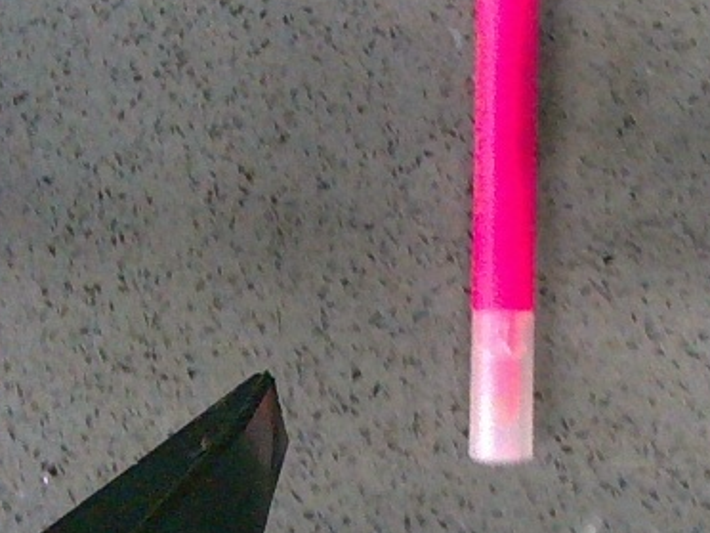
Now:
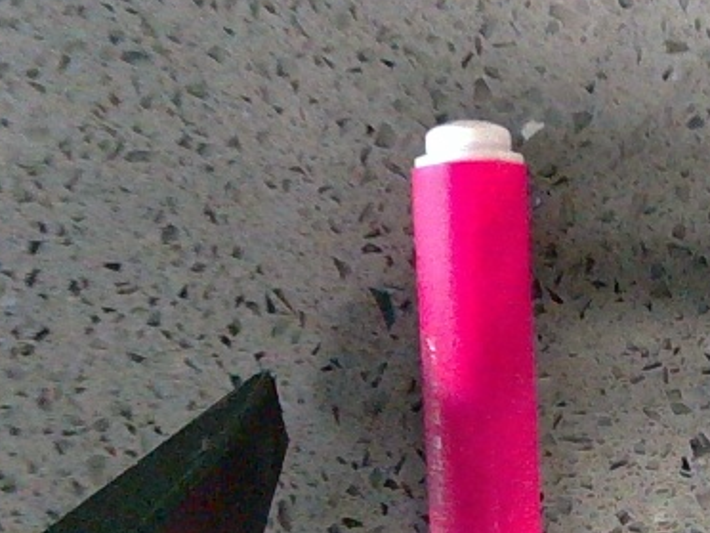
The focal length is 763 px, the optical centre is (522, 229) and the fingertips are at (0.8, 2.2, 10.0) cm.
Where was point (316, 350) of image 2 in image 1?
[417, 59]
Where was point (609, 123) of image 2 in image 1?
out of view
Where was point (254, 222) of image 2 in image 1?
out of view
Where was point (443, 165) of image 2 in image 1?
out of view
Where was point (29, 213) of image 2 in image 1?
out of view
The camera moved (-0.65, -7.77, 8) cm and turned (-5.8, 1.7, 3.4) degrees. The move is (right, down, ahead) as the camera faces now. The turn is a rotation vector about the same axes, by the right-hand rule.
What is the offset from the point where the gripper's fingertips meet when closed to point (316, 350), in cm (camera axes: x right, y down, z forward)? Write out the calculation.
Same point in image 1: (417, 59)
Lens distortion: small
Corrected for the turn = (417, 59) rotated by (5.8, -1.7, -3.4) degrees = (378, -18)
Parallax in y = -18 − 350 = -368 px
Pixels from centre = -18 − 229 = -247 px
Depth = (focal length × move down − pixels from centre × move ahead) ÷ parallax = (763 × (-7.77) − (-247) × 8) ÷ (-368) = (-5928.51 − (-1976)) ÷ (-368) = -3952.51 ÷ (-368) = 10.7 cm
Right of the camera = (x − centre x) × depth ÷ focal length = (316 − 522) × 10.7 ÷ 763 = -2.9 cm
Down from the camera = (y − centre y) × depth ÷ focal length = (350 − 229) × 10.7 ÷ 763 = 1.7 cm
Offset = (right, down, depth) − fingertips = (-2.9, 1.7, 10.7) − (0.8, 2.2, 10.0) = (-3.7, -0.5, 0.7) cm
Between the fingers? maybe
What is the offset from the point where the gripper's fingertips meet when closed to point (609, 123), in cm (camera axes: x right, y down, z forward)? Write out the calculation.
Same point in image 1: out of view, so can't triangulate
Depth ≈ 10.8 cm
Right of the camera = (x − centre x) × depth ÷ focal length = (609 − 522) × 10.8 ÷ 763 = 1.2 cm
Down from the camera = (y − centre y) × depth ÷ focal length = (123 − 229) × 10.8 ÷ 763 = -1.5 cm
Offset = (right, down, depth) − fingertips = (1.2, -1.5, 10.8) − (0.8, 2.2, 10.0) = (0.4, -3.7, 0.8) cm
Between the fingers? no
